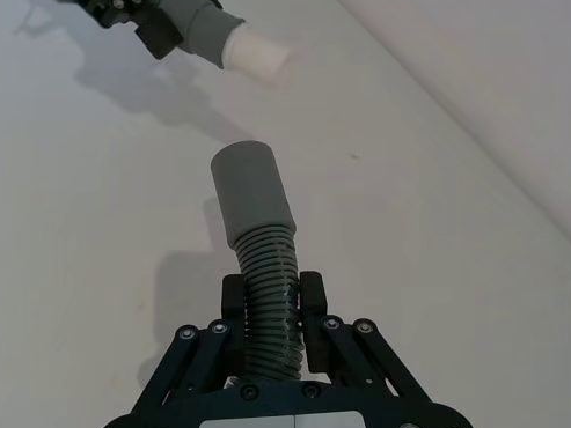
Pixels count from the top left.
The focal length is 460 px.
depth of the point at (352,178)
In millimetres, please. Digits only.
358
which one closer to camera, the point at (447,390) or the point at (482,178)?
point at (447,390)
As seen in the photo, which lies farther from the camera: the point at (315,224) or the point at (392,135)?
point at (392,135)
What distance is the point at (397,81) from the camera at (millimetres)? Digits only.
434
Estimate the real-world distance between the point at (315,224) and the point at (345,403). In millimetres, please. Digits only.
218
